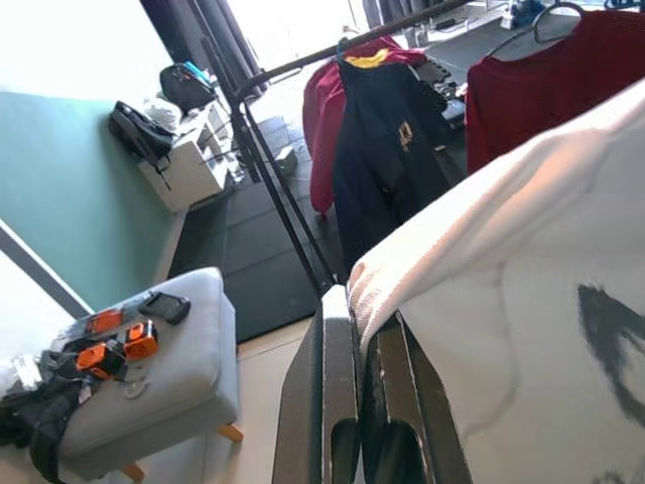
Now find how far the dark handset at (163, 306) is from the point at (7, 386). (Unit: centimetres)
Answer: Roughly 40.4 cm
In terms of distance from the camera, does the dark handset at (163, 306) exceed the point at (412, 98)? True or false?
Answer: True
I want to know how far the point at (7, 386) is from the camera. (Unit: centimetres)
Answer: Roughly 100.3 cm
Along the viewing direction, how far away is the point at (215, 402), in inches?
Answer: Roughly 38.4 in
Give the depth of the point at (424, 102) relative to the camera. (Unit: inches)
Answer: Roughly 34.3 in
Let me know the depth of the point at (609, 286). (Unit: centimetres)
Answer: Roughly 13.9 cm
